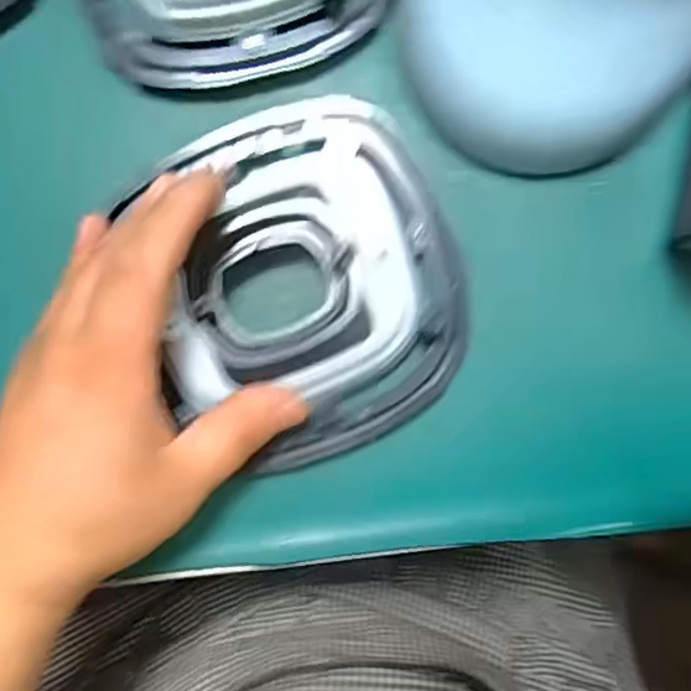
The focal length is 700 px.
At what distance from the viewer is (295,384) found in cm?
26.2

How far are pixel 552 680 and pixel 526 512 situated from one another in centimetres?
17.6

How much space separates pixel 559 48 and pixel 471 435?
151 millimetres

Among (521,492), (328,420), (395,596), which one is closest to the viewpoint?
(328,420)

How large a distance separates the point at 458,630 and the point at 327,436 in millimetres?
210

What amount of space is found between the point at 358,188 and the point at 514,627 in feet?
1.006

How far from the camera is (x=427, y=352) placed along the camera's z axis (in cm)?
27.9

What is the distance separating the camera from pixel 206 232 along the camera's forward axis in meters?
0.268

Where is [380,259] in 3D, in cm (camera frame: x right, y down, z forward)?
(1.2, -3.1, 26.6)

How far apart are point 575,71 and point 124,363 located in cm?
18.8

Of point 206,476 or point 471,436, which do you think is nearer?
point 206,476

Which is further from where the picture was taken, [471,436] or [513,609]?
[513,609]

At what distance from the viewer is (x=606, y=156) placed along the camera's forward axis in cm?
28.9

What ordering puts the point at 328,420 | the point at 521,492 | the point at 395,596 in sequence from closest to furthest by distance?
1. the point at 328,420
2. the point at 521,492
3. the point at 395,596

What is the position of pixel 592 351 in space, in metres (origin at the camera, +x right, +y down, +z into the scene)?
(0.102, 0.004, 0.303)

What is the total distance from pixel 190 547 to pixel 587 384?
181 millimetres

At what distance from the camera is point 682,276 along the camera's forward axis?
0.957 feet

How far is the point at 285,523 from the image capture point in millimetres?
295

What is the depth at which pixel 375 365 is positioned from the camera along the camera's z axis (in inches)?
10.85

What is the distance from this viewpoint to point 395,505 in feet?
1.009

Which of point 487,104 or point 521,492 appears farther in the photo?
point 521,492

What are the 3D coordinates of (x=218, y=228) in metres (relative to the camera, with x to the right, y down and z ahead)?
(-0.049, -0.043, 0.270)

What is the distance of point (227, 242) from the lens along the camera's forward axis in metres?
0.270
